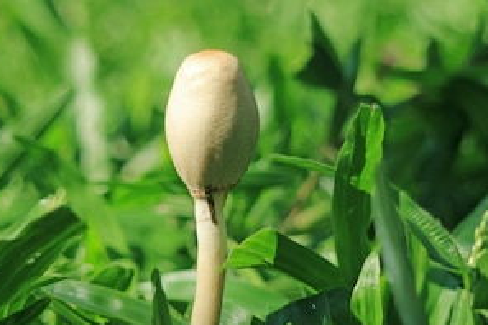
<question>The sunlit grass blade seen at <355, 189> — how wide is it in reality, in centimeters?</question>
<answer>About 1.0 centimeters</answer>
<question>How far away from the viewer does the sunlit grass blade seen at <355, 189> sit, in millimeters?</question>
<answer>About 545 millimeters</answer>
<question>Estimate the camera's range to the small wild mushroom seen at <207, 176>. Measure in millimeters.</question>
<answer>About 474 millimeters</answer>
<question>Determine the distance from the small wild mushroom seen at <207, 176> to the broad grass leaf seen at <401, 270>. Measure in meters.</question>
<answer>About 0.052 meters</answer>
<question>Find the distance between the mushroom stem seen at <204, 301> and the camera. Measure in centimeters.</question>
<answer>About 48.8 centimeters</answer>
